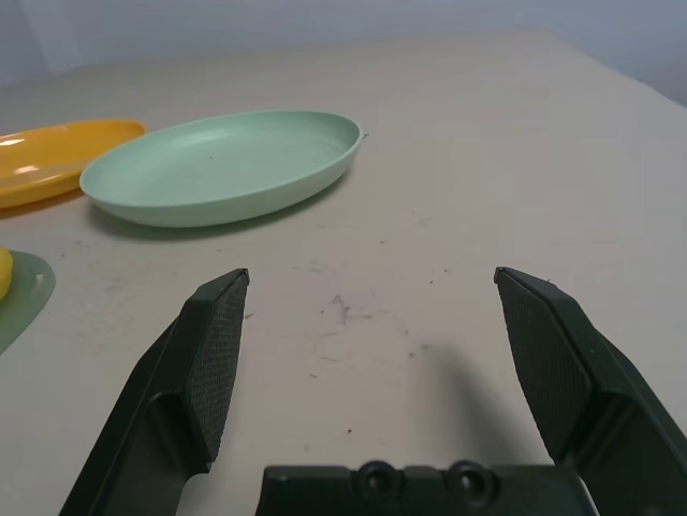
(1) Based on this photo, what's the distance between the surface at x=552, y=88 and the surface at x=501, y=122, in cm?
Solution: Close to 12.3 cm.
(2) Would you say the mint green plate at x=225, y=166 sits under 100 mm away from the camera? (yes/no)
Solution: No
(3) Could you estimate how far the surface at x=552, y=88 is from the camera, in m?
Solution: Roughly 0.427 m.
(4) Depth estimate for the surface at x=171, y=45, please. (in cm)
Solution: I'd estimate 86.7 cm.
